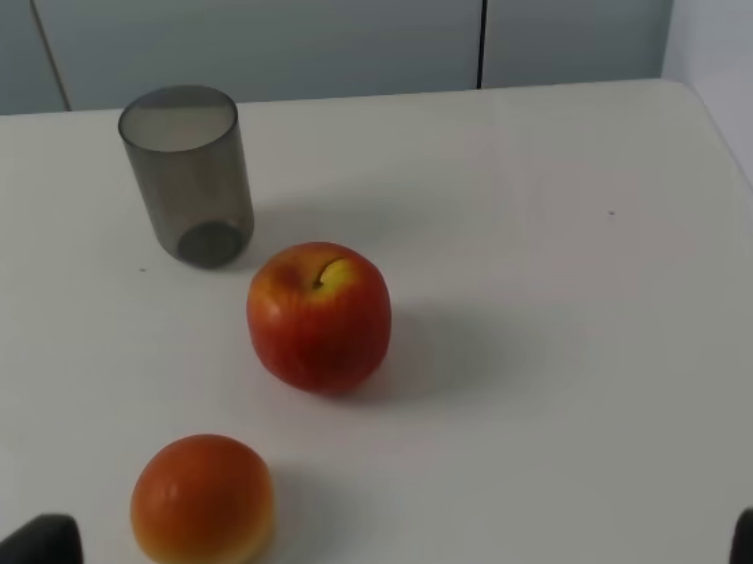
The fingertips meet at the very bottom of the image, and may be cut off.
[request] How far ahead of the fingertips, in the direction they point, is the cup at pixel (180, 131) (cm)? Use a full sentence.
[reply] Along where the gripper points, the separation between its tips and the cup at pixel (180, 131) is 41.6 centimetres.
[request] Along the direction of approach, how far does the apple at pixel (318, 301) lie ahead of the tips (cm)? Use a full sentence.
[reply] Only counting the approach direction, the apple at pixel (318, 301) is forward of the fingertip plane by 28.8 centimetres.
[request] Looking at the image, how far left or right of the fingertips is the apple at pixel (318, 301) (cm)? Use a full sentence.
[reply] The side-to-side move that centers the gripper on the apple at pixel (318, 301) is 3.2 centimetres to the left.
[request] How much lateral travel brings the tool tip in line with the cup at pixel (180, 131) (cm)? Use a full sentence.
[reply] Compared with the fingertips, the cup at pixel (180, 131) sits off to the side by 12.3 centimetres to the left.
